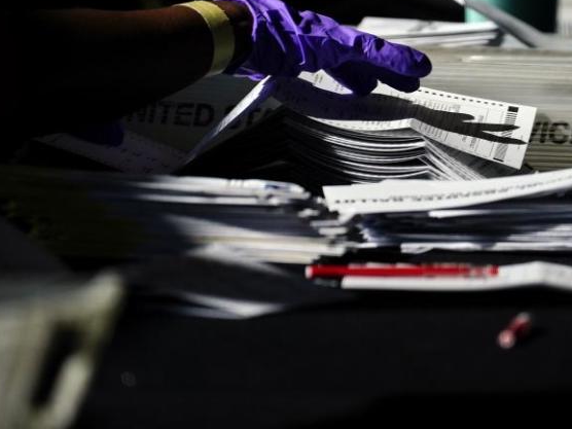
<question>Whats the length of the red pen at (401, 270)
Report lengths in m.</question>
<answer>0.13</answer>
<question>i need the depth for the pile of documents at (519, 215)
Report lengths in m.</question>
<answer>1.21</answer>
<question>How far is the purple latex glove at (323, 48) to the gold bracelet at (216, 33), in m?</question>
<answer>0.10</answer>
